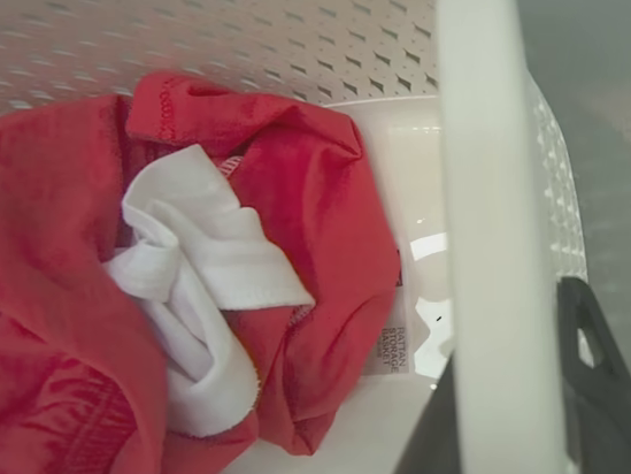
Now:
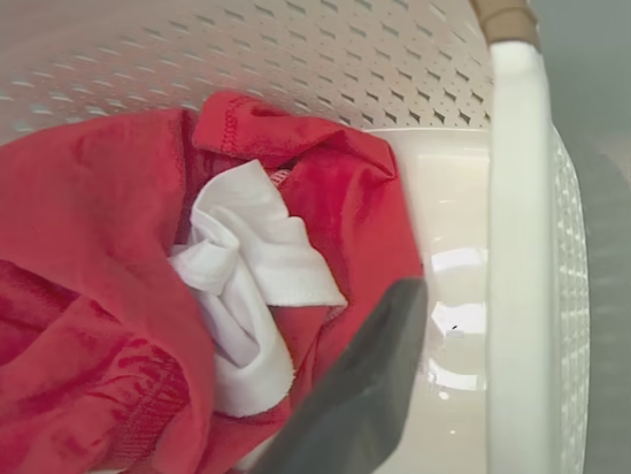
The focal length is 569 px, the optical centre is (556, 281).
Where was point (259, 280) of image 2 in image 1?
[207, 282]
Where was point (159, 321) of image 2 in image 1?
[91, 336]
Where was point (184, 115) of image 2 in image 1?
[118, 102]
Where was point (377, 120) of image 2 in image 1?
[336, 92]
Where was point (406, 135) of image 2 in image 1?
[370, 107]
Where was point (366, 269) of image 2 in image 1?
[333, 262]
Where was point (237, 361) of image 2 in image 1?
[192, 375]
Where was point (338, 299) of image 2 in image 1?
[303, 298]
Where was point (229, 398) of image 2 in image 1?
[187, 417]
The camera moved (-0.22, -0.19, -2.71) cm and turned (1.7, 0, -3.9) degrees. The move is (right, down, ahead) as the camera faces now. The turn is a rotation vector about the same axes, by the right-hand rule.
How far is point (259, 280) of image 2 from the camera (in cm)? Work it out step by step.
Match in image 1: (207, 282)
Lens distortion: small
Without the rotation = (207, 282) rotated by (-1.7, 0, 3.9) degrees = (207, 275)
Shift in x = 207 - 259 = -52 px
Pixels from centre = 207 - 556 = -349 px
Depth = (focal length * move right - pixels from centre * move ahead) / shift = (569 * (-0.22) - (-349) * (-2.71)) / (-52) = (-125.18 - 945.79) / (-52) = -1070.97 / (-52) = 20.6 cm
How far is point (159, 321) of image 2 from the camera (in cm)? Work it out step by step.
Match in image 1: (91, 336)
Lens distortion: too large to triangulate
Depth: about 18.6 cm
